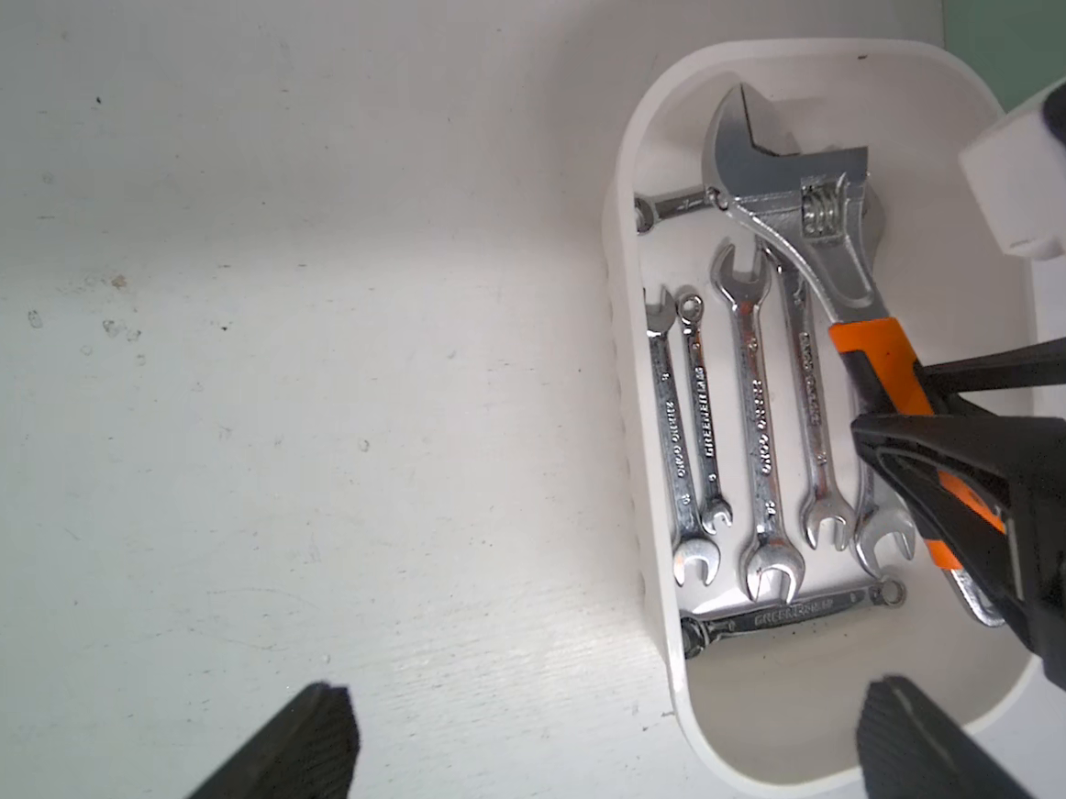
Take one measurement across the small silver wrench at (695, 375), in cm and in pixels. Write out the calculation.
Actual size ~ 10.3 cm
Edge pixels: (684, 289), (717, 533)
Apparent size = sqrt((717 - 684)**2 + (533 - 289)**2) = 246 px
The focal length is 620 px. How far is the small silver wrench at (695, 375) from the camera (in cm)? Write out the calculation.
Depth = focal length * actual size / apparent size = 620 * 10.3 / 246 = 26.0 cm
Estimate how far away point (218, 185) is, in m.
0.22
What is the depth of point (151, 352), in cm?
21.9
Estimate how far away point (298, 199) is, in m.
0.23
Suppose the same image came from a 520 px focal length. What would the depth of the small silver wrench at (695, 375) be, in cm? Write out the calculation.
Depth = focal length * actual size / apparent size = 520 * 10.3 / 246 = 21.8 cm
